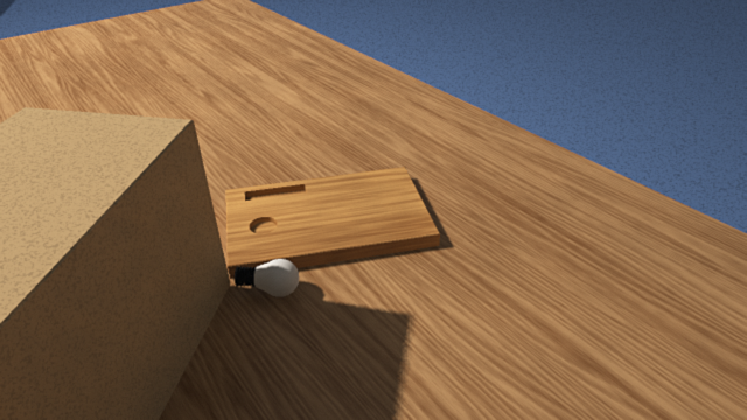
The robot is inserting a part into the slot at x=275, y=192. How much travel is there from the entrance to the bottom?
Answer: 0.5 centimeters
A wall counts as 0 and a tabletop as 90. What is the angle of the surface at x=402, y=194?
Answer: 90°
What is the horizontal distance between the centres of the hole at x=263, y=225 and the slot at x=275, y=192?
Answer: 3.8 centimeters
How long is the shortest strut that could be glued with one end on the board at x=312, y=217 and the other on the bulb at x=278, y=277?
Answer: 0.5 centimeters
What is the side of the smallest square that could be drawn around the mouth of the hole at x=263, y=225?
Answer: 1.9 centimeters
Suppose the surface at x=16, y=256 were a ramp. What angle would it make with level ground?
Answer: 0°
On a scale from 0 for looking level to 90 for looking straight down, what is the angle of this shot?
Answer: 37°
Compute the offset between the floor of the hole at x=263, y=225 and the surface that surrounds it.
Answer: 0.4 centimeters
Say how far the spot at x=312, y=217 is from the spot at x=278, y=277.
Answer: 6.8 centimeters
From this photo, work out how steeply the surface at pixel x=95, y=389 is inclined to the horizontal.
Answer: 90°
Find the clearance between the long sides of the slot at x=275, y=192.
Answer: 1.2 centimeters
